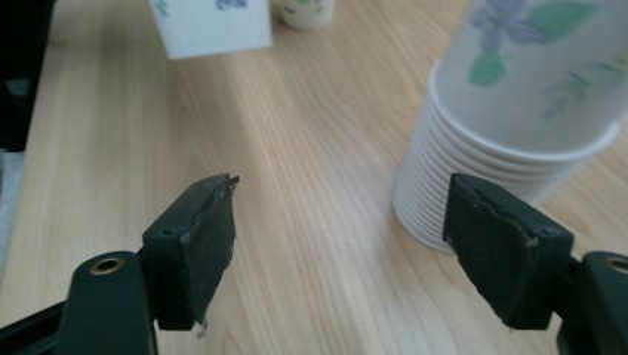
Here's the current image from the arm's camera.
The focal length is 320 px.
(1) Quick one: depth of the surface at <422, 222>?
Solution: Somewhere near 18 centimeters.
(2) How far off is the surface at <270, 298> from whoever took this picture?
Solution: Close to 18 centimeters.
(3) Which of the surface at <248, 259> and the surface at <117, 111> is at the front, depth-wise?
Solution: The surface at <248, 259> is in front.
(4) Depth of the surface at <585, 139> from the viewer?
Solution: I'd estimate 11 centimeters.
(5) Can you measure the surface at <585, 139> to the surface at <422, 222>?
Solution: They're about 9 centimeters apart.
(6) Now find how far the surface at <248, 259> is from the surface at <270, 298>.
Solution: The distance is about 3 centimeters.
